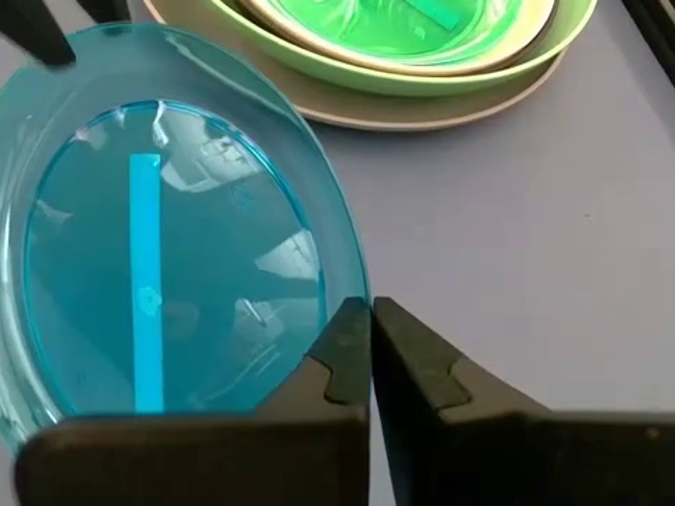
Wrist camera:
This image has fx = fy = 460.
Relative to the camera, the translucent green plate at column 415, row 21 sits at a depth of 0.249 metres.
Pixel column 203, row 248 and pixel column 551, row 304 differ in depth, and the closer of them is pixel column 203, row 248.
In camera coordinates, pixel column 314, row 370 has a depth of 0.071 metres.
Weighing pixel column 89, row 290 against pixel column 501, row 366 for camera distance, the nearer is pixel column 89, row 290.
The z-distance from the camera to pixel column 56, row 166 is 0.129 metres.
The scene depth at pixel column 612, row 290 is 0.229 metres.
The Euclidean distance from the translucent green plate at column 415, row 21 to pixel column 551, row 304 measures 0.164 metres.
